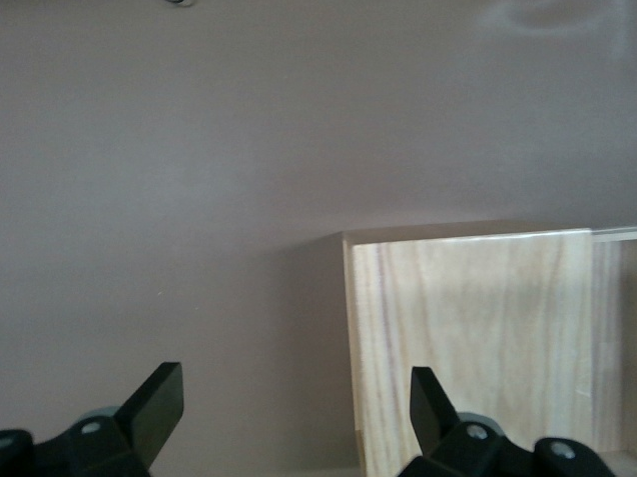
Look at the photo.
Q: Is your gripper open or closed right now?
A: It's open.
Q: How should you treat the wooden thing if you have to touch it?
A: Gently, to avoid scratching the wood.
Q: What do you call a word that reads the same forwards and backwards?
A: A palindrome.
Q: Work out which of the spot at pixel 327,278 and the box seen at 479,343 is closer to the camera. Use a full sentence.
A: Of the spot at pixel 327,278 and the box seen at 479,343, the camera is closer to the box seen at 479,343.
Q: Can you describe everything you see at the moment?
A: I see a pale, light-grained wooden box or cabinet on the right, standing against a plain greyish surface. My two black gripper fingers come in at the bottom left and bottom right. A small dark bit of something shows at the very top edge.
